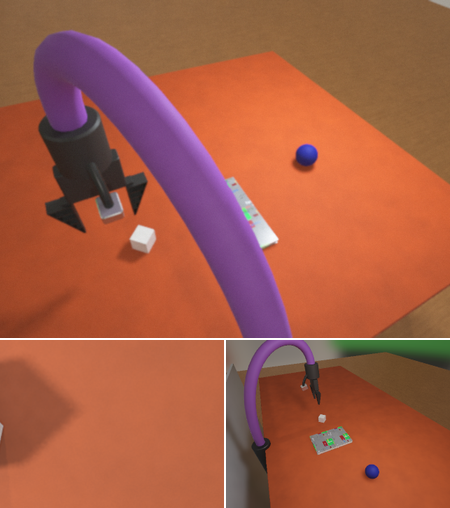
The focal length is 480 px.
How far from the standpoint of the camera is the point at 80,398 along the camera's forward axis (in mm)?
225

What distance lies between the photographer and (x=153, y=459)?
0.789 feet

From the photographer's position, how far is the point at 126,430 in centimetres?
23.4

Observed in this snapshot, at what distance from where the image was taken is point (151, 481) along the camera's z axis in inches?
9.61

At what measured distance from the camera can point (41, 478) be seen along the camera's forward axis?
235mm

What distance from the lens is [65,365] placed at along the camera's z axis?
0.219 metres
